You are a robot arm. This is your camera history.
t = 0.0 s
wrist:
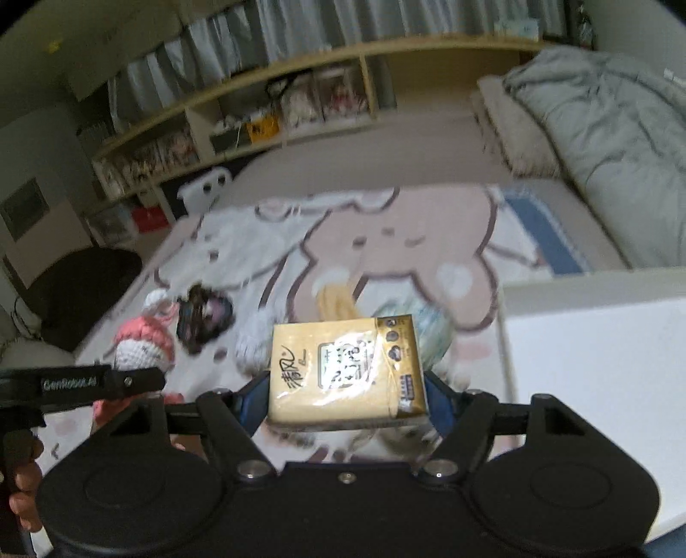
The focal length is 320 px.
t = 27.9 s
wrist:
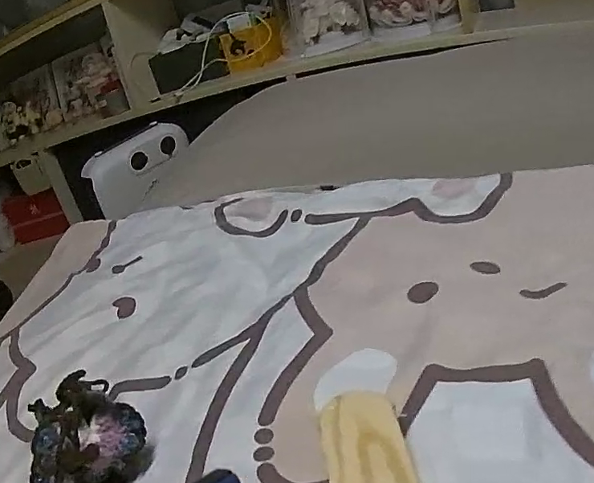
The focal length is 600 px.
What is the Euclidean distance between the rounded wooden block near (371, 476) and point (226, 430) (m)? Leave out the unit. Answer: 0.116
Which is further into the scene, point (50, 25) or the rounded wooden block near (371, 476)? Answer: point (50, 25)
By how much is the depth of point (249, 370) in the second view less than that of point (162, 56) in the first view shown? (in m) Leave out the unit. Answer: 0.620
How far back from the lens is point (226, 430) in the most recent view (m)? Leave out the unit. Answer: 0.360
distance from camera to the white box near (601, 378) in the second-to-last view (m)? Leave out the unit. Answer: 0.237
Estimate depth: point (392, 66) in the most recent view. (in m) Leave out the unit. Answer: 0.966
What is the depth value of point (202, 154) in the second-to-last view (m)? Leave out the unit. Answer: 1.102
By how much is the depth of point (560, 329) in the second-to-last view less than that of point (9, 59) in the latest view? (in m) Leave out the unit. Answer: 1.178
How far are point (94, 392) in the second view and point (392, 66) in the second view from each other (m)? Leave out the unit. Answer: 0.775
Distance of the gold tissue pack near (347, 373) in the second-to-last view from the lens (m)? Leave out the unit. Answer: 0.122
